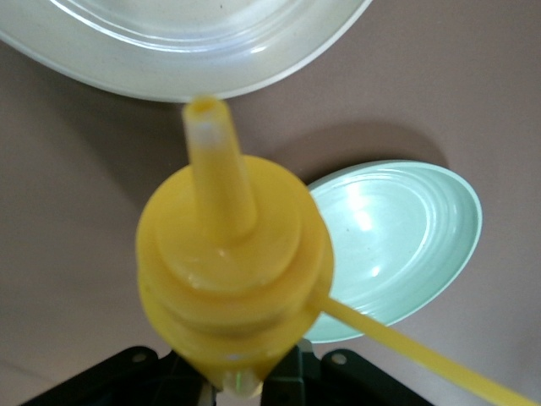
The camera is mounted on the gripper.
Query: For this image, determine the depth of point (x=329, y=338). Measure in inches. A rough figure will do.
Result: 12in
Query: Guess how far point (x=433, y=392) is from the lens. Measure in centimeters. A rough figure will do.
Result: 55cm
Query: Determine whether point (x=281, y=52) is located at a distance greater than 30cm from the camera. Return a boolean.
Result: false
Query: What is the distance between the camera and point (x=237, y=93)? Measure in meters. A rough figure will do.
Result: 0.16m
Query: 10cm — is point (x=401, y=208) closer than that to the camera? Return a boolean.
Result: false
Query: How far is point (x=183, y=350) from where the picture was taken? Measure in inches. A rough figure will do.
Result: 4in
